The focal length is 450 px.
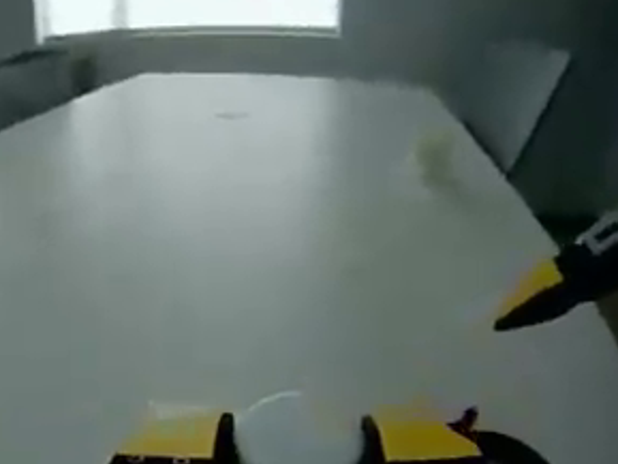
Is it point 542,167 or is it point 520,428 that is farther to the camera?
point 542,167

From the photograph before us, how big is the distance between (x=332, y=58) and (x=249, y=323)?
1754mm

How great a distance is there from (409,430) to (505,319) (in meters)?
0.18

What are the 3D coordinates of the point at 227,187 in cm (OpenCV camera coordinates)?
(-11.7, -6.4, 64.6)

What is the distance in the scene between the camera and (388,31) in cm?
182.8

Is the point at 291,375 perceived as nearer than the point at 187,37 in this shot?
Yes

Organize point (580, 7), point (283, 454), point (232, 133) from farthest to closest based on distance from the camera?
1. point (580, 7)
2. point (232, 133)
3. point (283, 454)

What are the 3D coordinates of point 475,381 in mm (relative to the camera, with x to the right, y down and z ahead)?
(131, 121, 331)

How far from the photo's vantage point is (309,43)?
6.254 ft

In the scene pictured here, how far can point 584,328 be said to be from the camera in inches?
14.63

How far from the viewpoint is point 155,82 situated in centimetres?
134.0

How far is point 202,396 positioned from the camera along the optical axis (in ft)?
1.06

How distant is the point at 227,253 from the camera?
49.4 centimetres

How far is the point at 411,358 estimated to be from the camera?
0.36m

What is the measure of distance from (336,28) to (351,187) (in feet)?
4.82

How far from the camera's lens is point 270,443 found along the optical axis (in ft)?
0.32

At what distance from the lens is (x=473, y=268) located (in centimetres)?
46.5

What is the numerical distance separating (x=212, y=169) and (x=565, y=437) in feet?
1.98

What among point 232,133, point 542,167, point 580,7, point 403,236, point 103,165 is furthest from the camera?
point 542,167

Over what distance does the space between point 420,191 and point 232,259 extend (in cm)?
30.1

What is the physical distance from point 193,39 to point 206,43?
7.0cm

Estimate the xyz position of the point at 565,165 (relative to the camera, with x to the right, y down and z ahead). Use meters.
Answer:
(1.269, -0.311, 1.978)
